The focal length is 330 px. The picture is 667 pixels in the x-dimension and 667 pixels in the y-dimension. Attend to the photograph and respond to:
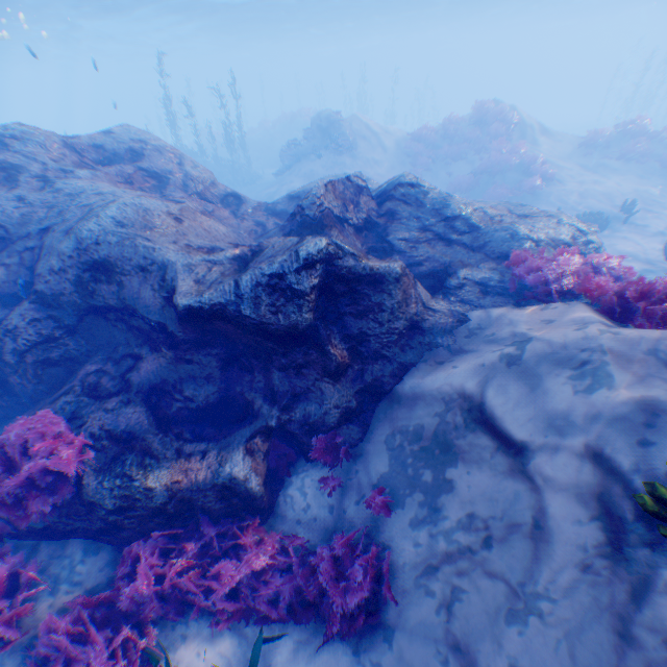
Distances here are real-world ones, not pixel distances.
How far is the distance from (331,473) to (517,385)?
3.19 m

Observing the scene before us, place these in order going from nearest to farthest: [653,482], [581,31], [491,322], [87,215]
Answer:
[653,482], [491,322], [87,215], [581,31]

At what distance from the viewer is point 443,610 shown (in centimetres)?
385

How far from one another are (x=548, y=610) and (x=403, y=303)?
4.01m

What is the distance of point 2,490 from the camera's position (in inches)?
164

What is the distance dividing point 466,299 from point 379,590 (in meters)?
4.63

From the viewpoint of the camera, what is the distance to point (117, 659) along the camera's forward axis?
3988mm

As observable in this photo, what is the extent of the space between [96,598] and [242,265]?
5184 mm

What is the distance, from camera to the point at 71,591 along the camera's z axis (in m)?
4.54

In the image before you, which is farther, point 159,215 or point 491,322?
point 159,215

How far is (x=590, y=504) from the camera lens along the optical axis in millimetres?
3299

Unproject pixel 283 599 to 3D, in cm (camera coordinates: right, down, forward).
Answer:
(-67, 360, 451)

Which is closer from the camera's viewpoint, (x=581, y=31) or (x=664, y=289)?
(x=664, y=289)

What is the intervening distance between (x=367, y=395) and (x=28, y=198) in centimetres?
825

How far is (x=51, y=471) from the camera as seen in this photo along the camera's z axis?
4.45 metres

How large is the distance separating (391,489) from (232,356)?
3350mm

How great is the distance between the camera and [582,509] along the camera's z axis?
10.9 ft

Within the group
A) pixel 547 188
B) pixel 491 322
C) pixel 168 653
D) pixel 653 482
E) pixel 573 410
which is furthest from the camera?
pixel 547 188

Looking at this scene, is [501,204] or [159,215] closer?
[159,215]

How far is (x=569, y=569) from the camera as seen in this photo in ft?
10.7

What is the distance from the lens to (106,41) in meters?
39.5

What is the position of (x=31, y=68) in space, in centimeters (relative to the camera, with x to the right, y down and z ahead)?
(-4942, -4344, 5462)

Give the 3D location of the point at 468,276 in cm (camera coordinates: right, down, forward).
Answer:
(250, -105, 618)
